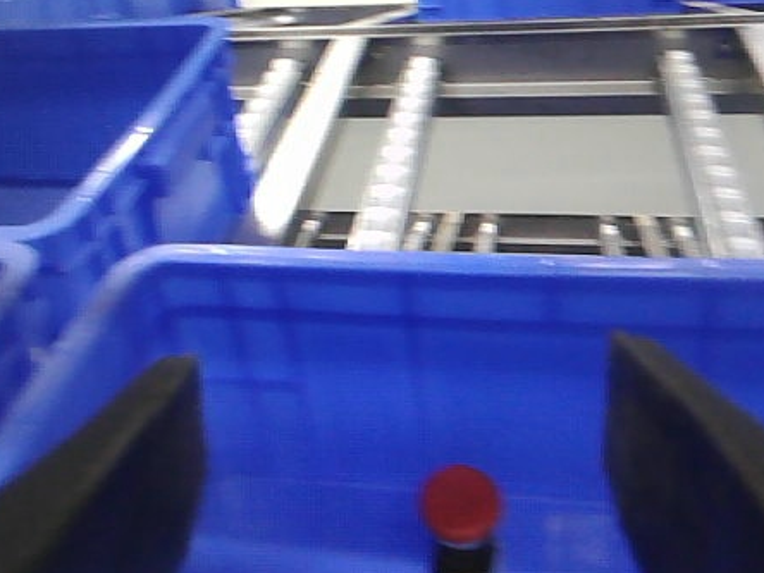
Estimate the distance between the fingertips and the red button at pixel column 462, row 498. approx. 303 millimetres
